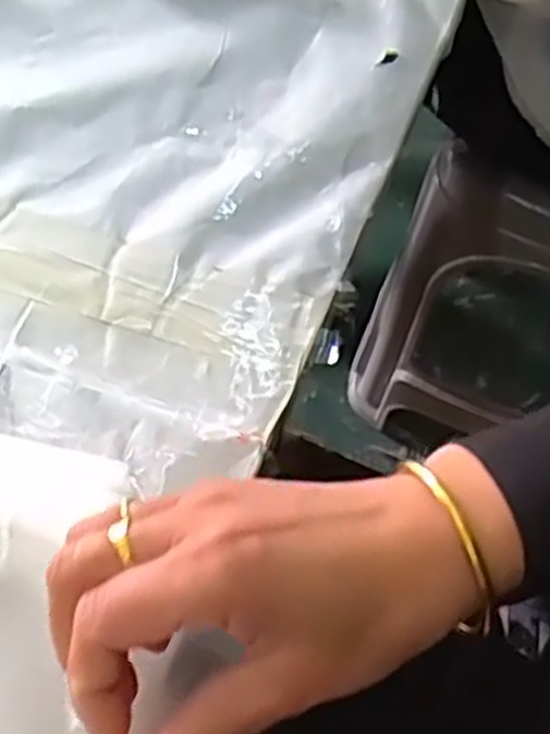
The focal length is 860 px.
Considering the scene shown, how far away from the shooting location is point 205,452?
1.241 ft

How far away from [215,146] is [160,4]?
120 mm

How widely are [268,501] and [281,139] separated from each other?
249mm

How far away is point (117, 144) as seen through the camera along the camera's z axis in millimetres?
470

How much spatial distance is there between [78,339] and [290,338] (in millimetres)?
101

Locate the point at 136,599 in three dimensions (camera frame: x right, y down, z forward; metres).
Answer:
(-0.041, 0.069, 0.257)

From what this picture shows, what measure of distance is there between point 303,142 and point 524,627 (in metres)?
0.265

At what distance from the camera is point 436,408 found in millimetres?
1099

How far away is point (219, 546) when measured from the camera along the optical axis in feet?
0.848

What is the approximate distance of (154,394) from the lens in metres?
0.397

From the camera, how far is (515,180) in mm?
802

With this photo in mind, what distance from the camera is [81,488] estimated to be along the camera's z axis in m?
0.365

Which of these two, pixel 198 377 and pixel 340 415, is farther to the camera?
pixel 340 415

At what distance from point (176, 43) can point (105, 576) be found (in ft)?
1.157

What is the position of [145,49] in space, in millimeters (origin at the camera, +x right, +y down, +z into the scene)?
(-77, -190, 511)

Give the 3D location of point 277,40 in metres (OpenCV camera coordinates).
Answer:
(0.001, -0.194, 0.512)

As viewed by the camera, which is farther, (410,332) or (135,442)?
(410,332)

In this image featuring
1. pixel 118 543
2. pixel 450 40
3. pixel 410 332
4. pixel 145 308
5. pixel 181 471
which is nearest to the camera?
pixel 118 543

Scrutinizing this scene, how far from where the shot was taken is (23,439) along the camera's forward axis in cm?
38.1

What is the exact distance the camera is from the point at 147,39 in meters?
0.514

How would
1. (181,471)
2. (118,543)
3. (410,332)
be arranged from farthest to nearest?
(410,332) → (181,471) → (118,543)

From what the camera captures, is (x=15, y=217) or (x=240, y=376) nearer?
(x=240, y=376)

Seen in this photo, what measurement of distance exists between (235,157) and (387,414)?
0.723 m
